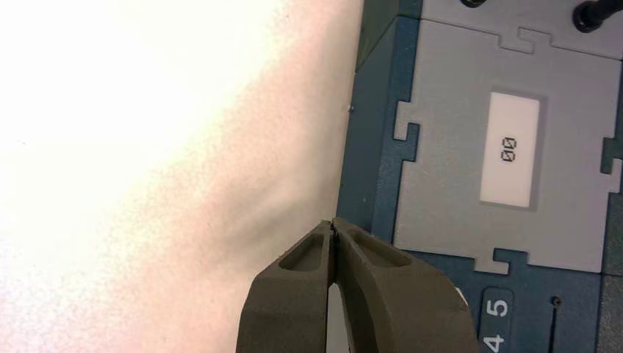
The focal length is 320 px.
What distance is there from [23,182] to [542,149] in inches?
11.19

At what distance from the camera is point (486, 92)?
0.134 m

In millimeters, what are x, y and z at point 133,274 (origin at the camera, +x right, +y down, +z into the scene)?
(-113, 62, 201)

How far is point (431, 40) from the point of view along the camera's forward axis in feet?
0.443

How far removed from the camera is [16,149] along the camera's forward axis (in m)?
0.197

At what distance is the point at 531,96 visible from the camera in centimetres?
13.5

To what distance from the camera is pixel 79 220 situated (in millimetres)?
199

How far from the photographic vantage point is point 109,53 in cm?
20.5

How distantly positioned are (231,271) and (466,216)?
0.147 meters

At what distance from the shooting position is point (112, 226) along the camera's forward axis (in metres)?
0.201

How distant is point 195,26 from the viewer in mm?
212

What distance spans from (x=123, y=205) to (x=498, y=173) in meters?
0.211

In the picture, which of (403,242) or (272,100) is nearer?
(403,242)

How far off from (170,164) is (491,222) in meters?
0.184

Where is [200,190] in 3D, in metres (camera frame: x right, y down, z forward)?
(-0.072, 0.008, 0.208)

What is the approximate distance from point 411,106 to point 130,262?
7.50 inches

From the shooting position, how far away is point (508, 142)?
0.437 ft

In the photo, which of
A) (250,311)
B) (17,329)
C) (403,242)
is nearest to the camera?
(250,311)

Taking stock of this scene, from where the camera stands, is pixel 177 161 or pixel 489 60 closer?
pixel 489 60

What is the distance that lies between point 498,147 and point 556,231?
42 mm

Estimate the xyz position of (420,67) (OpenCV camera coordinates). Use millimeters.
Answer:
(46, -47, 134)

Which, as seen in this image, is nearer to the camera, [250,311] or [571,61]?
[250,311]

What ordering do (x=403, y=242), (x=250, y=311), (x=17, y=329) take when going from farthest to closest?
1. (x=17, y=329)
2. (x=403, y=242)
3. (x=250, y=311)
